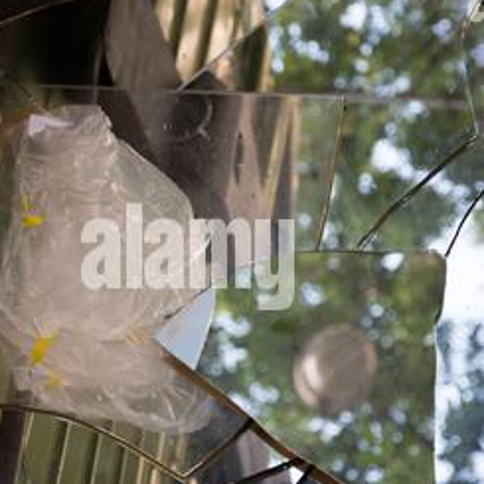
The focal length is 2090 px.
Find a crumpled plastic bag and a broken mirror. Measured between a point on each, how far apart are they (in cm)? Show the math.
Crumpled plastic bag: pixel (46, 271), depth: about 177.3 cm
Broken mirror: pixel (338, 368), depth: about 177.4 cm
Difference across the image: about 26.1 cm
Depth difference = 177.4 - 177.3 = 0.1 cm
Total distance = sqrt(difference across the image^2 + depth difference^2) = sqrt(26.1^2 + 0.1^2) = 26.1 cm
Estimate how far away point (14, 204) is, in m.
1.79
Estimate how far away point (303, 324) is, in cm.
177.5
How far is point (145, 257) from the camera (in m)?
1.79
